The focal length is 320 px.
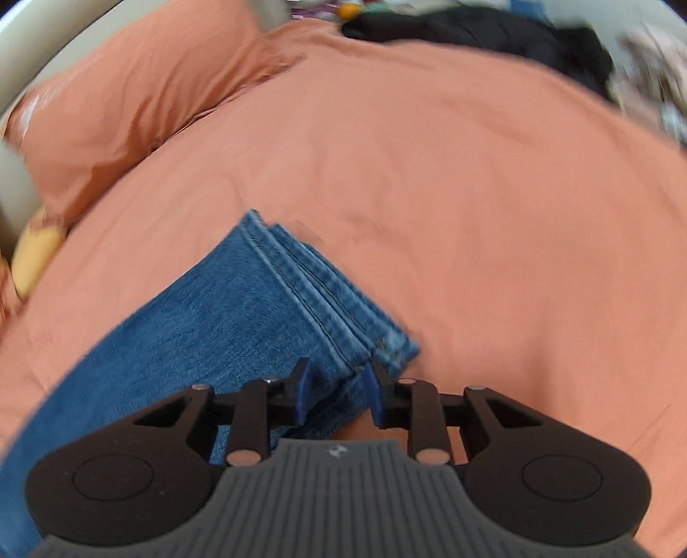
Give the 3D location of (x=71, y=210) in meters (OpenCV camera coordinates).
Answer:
(-0.582, -0.179, 0.503)

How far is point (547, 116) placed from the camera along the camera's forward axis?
253 millimetres

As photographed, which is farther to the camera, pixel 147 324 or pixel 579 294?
pixel 147 324

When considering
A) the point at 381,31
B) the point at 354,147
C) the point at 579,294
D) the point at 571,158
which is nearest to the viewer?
the point at 579,294

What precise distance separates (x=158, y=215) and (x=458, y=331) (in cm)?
39.0

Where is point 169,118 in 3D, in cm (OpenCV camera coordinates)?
(-35.0, -35.8, 52.4)

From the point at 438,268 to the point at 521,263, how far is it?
6.1cm

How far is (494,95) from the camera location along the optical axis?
0.298 meters

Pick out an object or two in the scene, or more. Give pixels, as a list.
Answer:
- stacked leg hems (326,296)

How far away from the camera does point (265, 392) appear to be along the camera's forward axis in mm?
91

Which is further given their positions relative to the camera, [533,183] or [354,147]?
[354,147]

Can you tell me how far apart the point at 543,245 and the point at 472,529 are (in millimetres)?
219

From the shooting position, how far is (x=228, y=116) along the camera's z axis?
0.486m

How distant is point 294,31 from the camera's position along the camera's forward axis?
69.6 cm

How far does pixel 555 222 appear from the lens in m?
0.203

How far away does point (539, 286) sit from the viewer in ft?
0.619

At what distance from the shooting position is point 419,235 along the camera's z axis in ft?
0.784

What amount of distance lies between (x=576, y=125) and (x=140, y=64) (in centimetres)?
76.0
